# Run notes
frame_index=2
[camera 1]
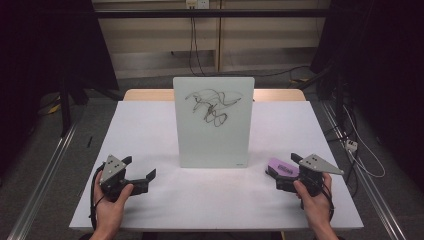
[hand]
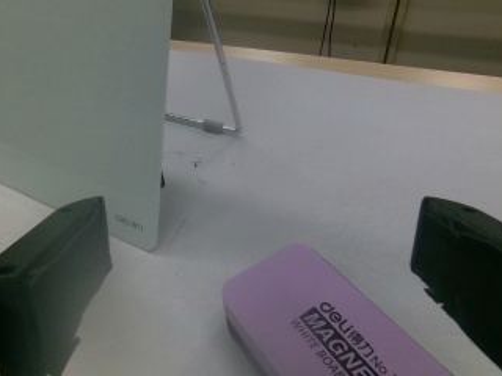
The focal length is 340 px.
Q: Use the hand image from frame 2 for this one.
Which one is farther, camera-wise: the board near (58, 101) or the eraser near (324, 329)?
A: The board is further.
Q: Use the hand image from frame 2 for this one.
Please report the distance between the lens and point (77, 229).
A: Around 0.074 m.
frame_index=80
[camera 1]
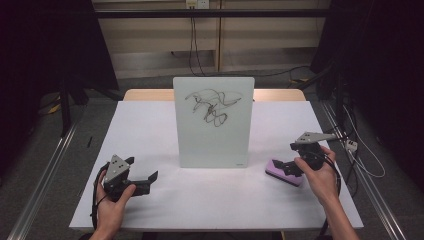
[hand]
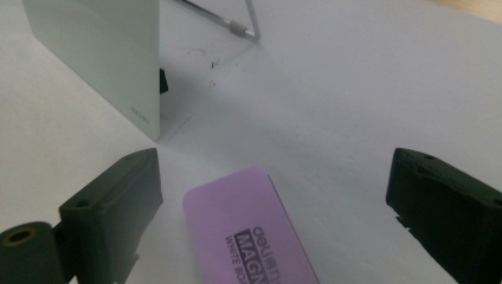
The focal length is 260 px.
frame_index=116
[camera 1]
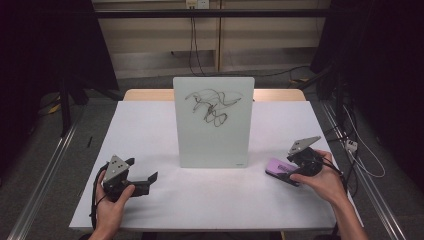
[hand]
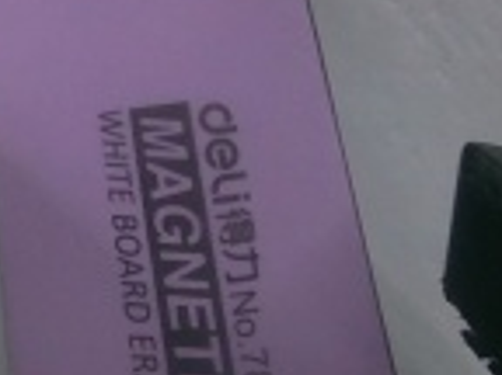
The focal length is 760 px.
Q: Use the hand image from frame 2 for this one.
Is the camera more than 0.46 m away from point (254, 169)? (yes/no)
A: no
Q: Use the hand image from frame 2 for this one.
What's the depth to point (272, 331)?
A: Estimated at 0.135 m.
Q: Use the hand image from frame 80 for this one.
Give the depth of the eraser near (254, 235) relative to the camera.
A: It's roughly 0.128 m from the lens.
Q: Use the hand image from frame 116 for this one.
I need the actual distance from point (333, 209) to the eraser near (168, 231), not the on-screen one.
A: About 0.023 m.
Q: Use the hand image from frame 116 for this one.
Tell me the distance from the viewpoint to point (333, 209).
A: Roughly 0.108 m from the viewpoint.
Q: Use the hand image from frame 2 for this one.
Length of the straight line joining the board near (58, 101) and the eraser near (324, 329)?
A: Just about 0.195 m.
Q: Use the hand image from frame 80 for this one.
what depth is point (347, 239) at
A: Roughly 0.153 m.
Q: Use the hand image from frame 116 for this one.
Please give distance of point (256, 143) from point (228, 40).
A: I get 0.016 m.
